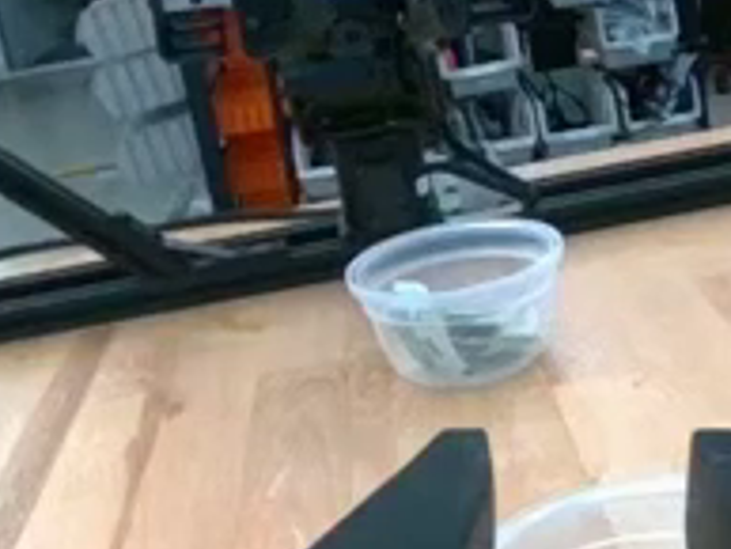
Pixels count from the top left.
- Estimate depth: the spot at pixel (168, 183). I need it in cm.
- 290.7 centimetres
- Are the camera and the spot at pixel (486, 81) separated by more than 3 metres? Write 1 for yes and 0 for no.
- 0
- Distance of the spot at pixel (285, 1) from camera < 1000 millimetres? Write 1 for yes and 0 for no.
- 1
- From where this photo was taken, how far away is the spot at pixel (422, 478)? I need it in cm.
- 9.3 centimetres
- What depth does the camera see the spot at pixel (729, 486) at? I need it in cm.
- 9.1 centimetres
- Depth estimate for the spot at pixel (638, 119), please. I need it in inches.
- 97.2 inches
